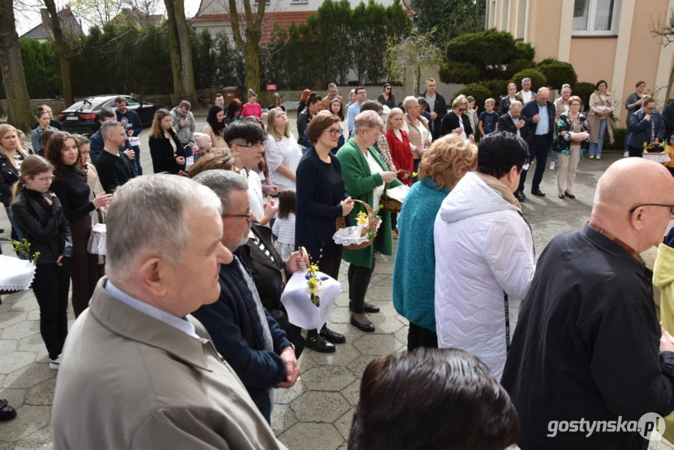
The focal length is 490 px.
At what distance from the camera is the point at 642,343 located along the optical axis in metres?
1.73

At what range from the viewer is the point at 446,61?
18.3 m

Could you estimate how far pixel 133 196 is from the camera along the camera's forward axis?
52.8 inches

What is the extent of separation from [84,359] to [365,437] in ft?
2.38

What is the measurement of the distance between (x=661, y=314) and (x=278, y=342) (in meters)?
2.00

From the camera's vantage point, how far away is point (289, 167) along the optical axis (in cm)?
639

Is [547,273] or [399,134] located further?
[399,134]

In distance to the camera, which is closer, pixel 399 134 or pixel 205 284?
pixel 205 284

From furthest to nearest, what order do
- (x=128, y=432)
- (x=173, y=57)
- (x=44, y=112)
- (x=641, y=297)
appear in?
(x=173, y=57) > (x=44, y=112) > (x=641, y=297) > (x=128, y=432)

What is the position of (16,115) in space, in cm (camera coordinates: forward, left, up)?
(1895, 1229, 418)

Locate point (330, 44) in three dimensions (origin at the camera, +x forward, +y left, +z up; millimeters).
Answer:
(28891, 365, 10536)

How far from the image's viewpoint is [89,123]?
17.9 metres

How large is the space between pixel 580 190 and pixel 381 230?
6587mm

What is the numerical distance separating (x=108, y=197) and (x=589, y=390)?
4.06m

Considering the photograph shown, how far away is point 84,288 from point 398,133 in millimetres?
4319

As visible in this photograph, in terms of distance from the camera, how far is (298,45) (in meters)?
29.1

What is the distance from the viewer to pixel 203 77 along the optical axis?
30406mm

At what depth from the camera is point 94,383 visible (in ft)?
3.94

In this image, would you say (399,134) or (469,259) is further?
(399,134)

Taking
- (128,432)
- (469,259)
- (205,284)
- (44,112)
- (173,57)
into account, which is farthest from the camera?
(173,57)

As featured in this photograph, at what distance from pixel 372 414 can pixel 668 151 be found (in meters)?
10.4

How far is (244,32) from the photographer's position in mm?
28891

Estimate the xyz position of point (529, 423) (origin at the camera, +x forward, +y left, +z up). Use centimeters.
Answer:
(209, -81, -84)
